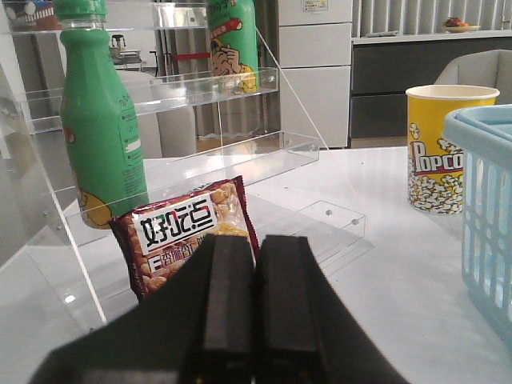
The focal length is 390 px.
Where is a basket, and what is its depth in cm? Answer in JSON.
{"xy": [481, 130], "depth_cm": 32.2}
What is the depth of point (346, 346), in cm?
7.1
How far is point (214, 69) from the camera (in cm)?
54.4
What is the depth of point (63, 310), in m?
0.425
